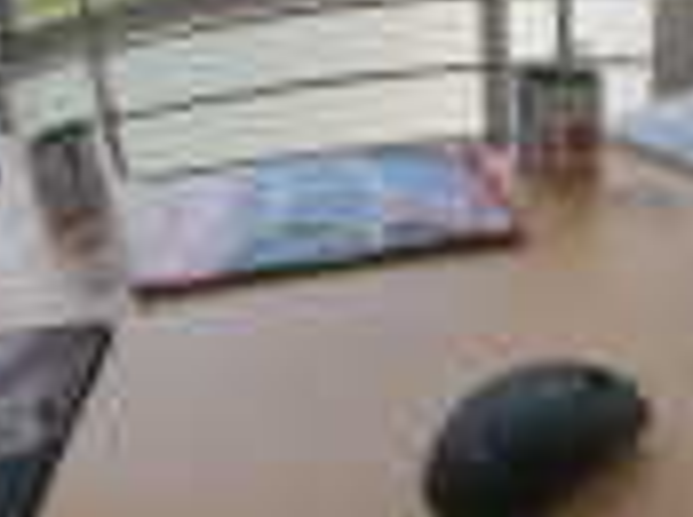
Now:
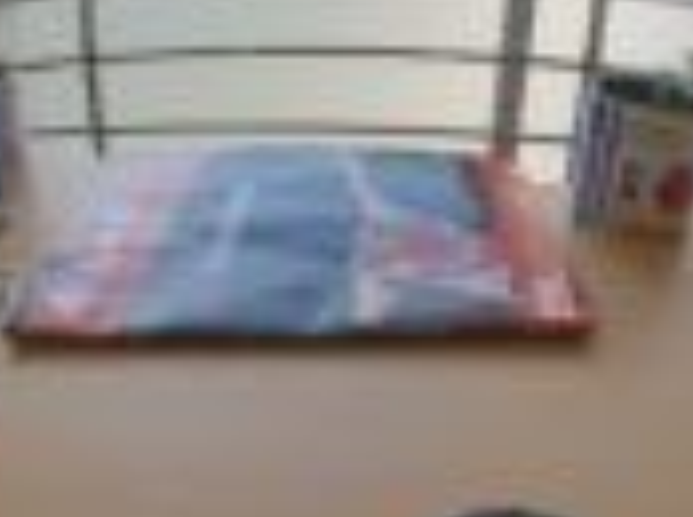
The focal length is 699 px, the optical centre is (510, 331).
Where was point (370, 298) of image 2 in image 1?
[377, 234]
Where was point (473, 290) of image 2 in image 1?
[445, 222]
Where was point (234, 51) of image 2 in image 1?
[241, 94]
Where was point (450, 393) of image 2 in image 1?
[433, 280]
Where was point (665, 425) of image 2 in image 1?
[573, 281]
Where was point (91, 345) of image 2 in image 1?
[196, 288]
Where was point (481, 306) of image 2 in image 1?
[450, 230]
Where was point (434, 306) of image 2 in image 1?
[419, 234]
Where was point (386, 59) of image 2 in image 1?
[379, 82]
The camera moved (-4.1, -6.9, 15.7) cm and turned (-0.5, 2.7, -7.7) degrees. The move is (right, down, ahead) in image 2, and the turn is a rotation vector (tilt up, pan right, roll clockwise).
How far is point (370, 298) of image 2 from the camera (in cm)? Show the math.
In image 1: (377, 234)
Lens distortion: small
With the camera's turn undone = (377, 234) rotated by (0.5, -2.7, 7.7) degrees = (357, 207)
Disparity in y = 207 - 298 = -91 px
Pixels from centre = 207 - 331 = -124 px
Depth = (focal length * move down - pixels from centre * move ahead) / disparity = (699 * (-6.9) - (-124) * 15.7) / (-91) = (-4823.1 - (-1946.8)) / (-91) = -2876.3 / (-91) = 31.6 cm
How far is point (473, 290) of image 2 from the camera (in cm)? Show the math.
In image 1: (445, 222)
Lens distortion: small
With the camera's turn undone = (445, 222) rotated by (0.5, -2.7, 7.7) degrees = (427, 205)
Disparity in y = 205 - 290 = -85 px
Pixels from centre = 205 - 331 = -126 px
Depth = (focal length * move down - pixels from centre * move ahead) / disparity = (699 * (-6.9) - (-126) * 15.7) / (-85) = (-4823.1 - (-1978.2)) / (-85) = -2844.9 / (-85) = 33.5 cm
